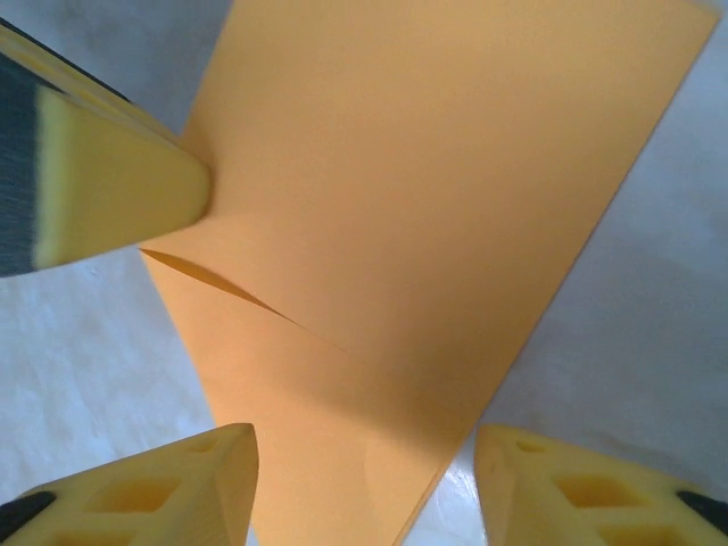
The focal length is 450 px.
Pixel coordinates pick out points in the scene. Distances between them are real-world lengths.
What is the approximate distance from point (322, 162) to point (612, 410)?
9.0 cm

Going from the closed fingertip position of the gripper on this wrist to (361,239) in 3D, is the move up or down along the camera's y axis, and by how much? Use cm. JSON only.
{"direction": "up", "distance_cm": 4.5}

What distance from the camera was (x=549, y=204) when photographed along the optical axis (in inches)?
3.97

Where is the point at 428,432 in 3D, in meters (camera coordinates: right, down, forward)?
(0.016, 0.040, 0.114)

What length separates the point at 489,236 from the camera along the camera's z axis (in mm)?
106

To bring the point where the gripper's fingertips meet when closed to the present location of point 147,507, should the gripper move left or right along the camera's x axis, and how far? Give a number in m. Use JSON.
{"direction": "left", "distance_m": 0.036}

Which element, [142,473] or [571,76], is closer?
[142,473]

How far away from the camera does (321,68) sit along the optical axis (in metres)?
0.12

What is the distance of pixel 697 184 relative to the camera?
3.47 inches

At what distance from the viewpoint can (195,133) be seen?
0.431 ft

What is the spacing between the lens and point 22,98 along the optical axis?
77 millimetres

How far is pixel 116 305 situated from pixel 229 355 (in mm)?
69

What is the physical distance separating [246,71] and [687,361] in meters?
0.13

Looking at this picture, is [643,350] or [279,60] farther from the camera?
[279,60]

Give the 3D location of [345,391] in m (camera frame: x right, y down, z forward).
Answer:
(-0.005, 0.031, 0.122)

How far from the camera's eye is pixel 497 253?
10.6 cm

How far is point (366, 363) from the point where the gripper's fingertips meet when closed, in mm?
28

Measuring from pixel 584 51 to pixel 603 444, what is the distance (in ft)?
0.28

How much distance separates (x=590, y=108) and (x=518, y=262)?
0.120ft

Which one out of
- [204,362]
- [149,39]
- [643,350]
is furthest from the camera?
[149,39]

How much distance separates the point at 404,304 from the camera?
0.11 m

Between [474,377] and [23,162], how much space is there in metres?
0.10

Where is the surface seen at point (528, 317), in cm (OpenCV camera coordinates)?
(3.8, 0.9, 10.3)

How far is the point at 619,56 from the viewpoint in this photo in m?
0.09

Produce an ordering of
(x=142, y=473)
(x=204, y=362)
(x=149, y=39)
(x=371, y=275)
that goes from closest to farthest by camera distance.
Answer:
(x=142, y=473), (x=371, y=275), (x=204, y=362), (x=149, y=39)

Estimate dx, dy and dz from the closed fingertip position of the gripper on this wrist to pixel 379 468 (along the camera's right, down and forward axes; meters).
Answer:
(0.003, 0.016, 0.028)

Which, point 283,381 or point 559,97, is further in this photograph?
point 283,381
